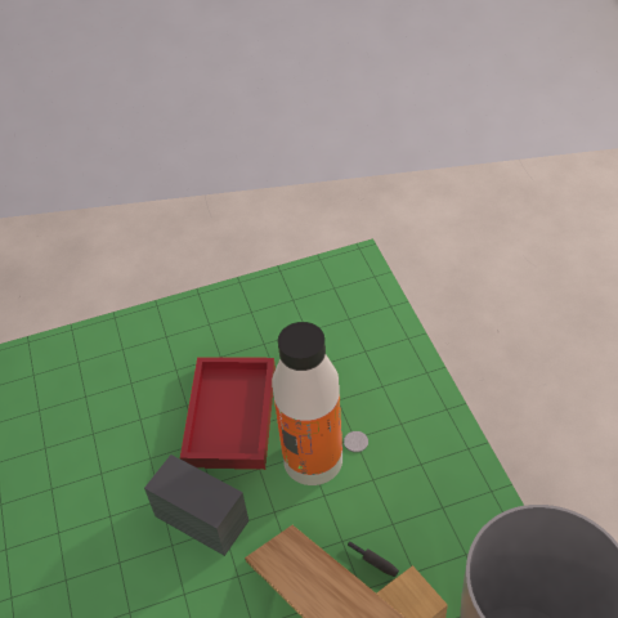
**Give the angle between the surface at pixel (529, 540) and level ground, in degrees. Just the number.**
89

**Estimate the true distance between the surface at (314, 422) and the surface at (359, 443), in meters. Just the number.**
0.091

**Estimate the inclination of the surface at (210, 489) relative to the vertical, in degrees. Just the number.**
90

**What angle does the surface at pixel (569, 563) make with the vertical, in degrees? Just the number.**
2

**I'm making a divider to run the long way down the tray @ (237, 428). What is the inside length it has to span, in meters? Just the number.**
0.086

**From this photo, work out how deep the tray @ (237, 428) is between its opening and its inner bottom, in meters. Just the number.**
0.009

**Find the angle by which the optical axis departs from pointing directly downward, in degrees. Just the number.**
41

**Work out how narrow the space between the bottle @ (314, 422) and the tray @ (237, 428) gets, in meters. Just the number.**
0.013

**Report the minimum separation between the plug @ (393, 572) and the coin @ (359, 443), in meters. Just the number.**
0.075

